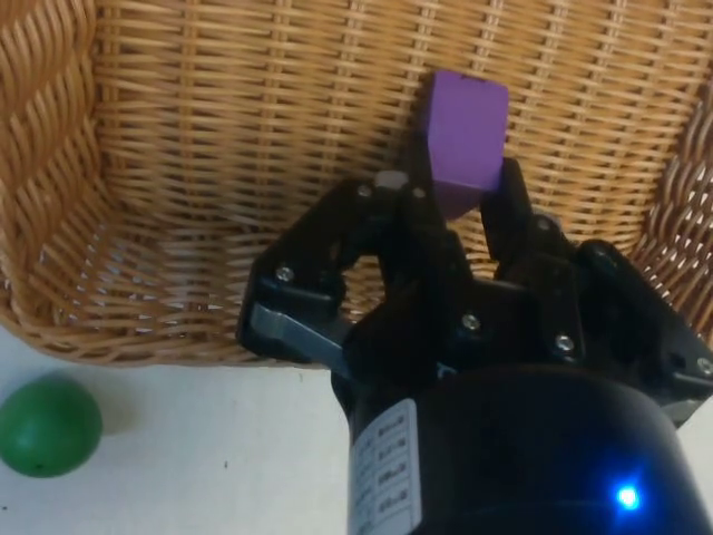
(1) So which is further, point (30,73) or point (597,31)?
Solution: point (597,31)
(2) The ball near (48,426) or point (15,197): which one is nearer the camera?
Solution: point (15,197)
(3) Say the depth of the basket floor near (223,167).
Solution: 0.255 metres
